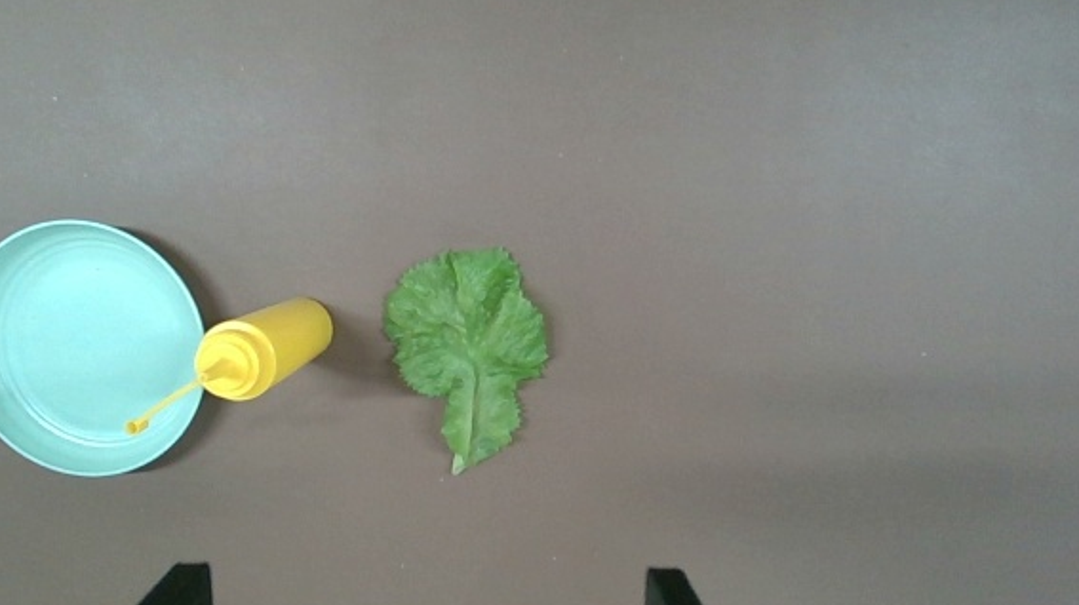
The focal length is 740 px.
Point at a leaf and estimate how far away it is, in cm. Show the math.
Position in the image: (465, 328)
Edge pixels: (430, 262), (515, 430)
Apparent size = √((515 - 430)² + (430 - 262)²) = 188 px
Physical size ≈ 14.2 cm
Depth = focal length × physical size / apparent size = 740 × 14.2 / 188 = 55.9 cm
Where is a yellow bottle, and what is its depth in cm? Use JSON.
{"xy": [248, 352], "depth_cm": 42.0}
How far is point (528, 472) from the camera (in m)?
0.571
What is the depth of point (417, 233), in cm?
55.2
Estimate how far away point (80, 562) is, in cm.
61.1
